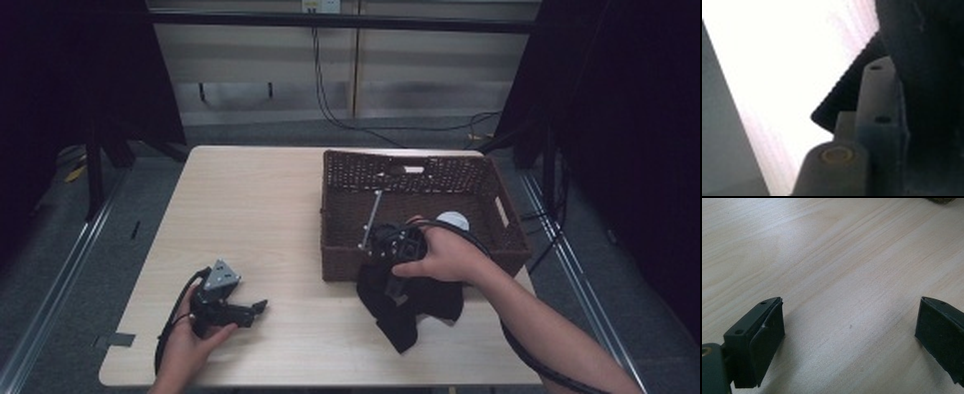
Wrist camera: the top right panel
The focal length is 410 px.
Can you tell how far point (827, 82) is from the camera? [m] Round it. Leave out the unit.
0.21
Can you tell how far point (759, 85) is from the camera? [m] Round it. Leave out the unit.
0.23
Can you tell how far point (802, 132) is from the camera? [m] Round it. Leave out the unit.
0.23
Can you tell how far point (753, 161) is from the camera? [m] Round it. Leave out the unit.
0.37
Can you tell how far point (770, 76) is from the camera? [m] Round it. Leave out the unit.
0.22
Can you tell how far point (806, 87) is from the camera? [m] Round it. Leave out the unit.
0.22
